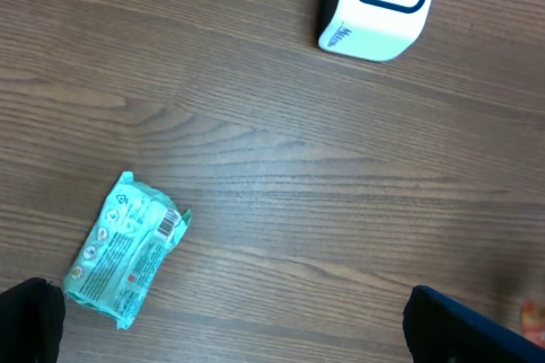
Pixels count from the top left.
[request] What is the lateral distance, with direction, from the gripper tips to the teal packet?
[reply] For the teal packet: 0.084 m left.
